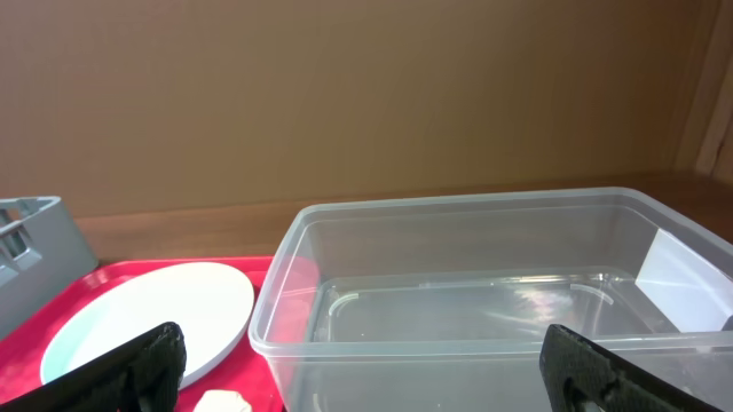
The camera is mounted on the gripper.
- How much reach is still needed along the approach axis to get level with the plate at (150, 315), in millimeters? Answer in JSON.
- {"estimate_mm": 229}
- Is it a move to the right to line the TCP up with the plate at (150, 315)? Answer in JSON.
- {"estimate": false}
